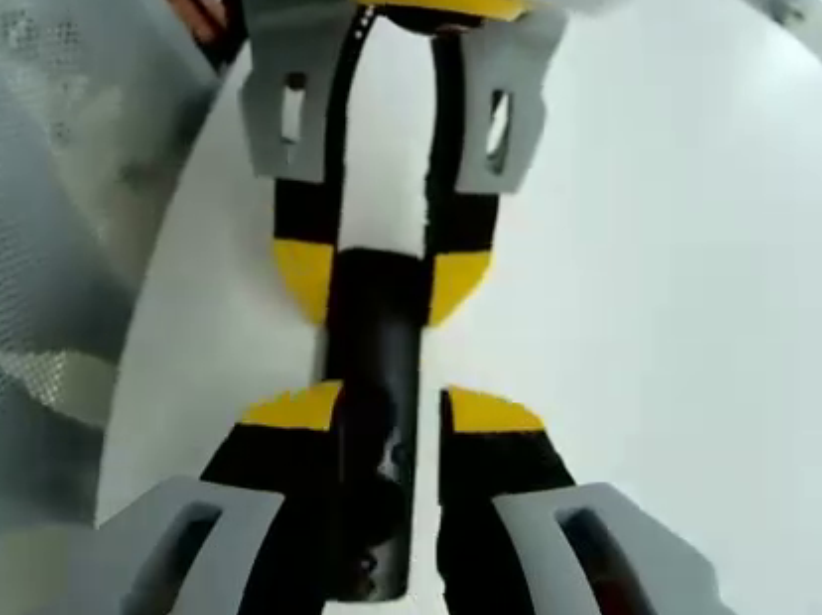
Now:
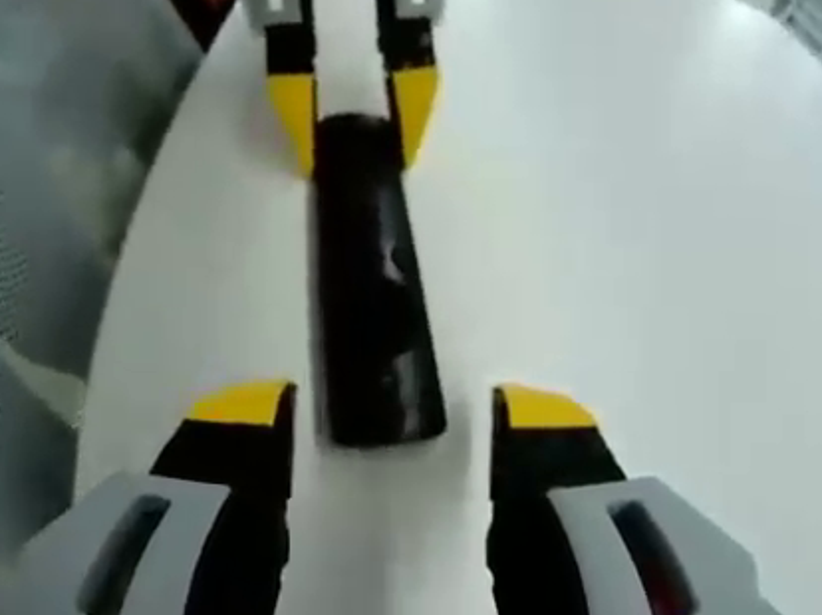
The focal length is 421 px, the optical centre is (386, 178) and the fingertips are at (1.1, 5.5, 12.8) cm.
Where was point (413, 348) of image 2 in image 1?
[394, 536]
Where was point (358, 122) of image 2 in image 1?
[385, 260]
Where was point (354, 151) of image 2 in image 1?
[375, 306]
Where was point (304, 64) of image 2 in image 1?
[322, 223]
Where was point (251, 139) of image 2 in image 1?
[257, 258]
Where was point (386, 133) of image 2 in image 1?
[414, 284]
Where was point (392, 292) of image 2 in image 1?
[384, 487]
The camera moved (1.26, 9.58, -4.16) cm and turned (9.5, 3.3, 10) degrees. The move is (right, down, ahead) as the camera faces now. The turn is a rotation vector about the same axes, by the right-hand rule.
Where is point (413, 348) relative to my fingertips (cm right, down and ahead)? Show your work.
Same point in image 1: (394, 536)
Lens distortion: too large to triangulate
Depth ≈ 13.6 cm
Right of the camera ≈ 0.9 cm
Down from the camera ≈ 5.8 cm
From the fingertips = (right, down, depth) - fingertips = (0.9, 5.8, 13.6) - (1.1, 5.5, 12.8) = (-0.2, 0.3, 0.8) cm
Between the fingers? maybe
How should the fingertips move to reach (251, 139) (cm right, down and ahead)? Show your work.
Same point in image 1: (257, 258)
Lens distortion: small
Corrected for the turn = (257, 258) rotated by (-9.5, -3.3, -10) degrees = (246, 361)
Disparity in y = 361 - 139 = 222 px
Pixels from centre = 361 - 178 = 183 px
Depth = (focal length · move down - pixels from centre · move ahead) / disparity = (421 · 9.58 - 183 · (-4.16)) / 222 = (4033.18 - (-761.28)) / 222 = 4794.46 / 222 = 21.6 cm
Right of the camera ≈ -7.3 cm
Down from the camera ≈ -2.1 cm
From the fingertips = (right, down, depth) - fingertips = (-7.3, -2.1, 21.6) - (1.1, 5.5, 12.8) = (-8.4, -7.6, 8.8) cm
Between the fingers? no
